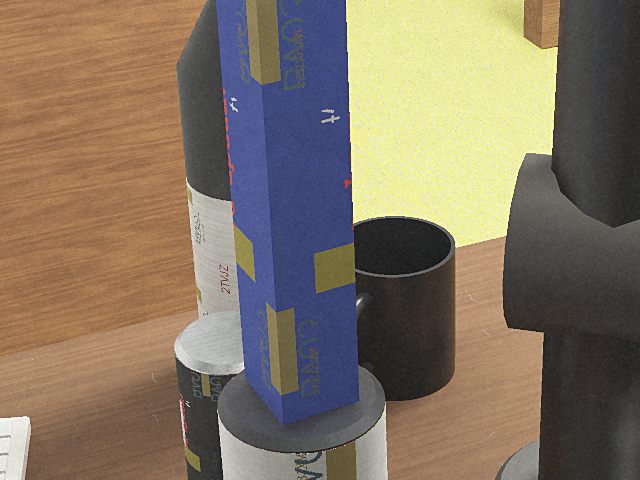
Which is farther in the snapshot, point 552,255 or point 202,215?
point 202,215

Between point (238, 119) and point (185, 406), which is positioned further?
point (185, 406)

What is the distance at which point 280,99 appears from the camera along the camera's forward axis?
0.579m

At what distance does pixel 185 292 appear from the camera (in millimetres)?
2497

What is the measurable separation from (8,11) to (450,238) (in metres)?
1.294

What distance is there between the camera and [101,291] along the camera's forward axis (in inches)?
95.93

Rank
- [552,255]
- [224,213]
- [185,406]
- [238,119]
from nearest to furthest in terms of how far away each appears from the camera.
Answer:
1. [238,119]
2. [552,255]
3. [185,406]
4. [224,213]

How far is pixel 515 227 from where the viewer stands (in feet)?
2.585

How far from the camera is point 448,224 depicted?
296.8 centimetres

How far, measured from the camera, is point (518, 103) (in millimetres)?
3446

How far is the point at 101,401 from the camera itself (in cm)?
105.9

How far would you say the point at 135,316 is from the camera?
2.481 meters

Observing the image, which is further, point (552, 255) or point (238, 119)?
point (552, 255)

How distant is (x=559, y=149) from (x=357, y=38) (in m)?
3.073

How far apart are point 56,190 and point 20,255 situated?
0.119 meters

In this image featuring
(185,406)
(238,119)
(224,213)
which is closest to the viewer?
(238,119)

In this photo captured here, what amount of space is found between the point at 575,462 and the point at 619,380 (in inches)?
2.48

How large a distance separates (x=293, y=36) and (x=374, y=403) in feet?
0.581

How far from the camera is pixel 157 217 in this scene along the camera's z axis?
2.414 m

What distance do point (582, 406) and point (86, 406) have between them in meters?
0.378

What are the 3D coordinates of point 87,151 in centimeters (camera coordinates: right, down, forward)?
(-35.3, -13.4, 231.8)

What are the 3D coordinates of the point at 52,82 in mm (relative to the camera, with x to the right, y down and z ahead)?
(-393, -232, 2246)

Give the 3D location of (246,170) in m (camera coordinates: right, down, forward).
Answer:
(-0.029, -0.028, 0.612)
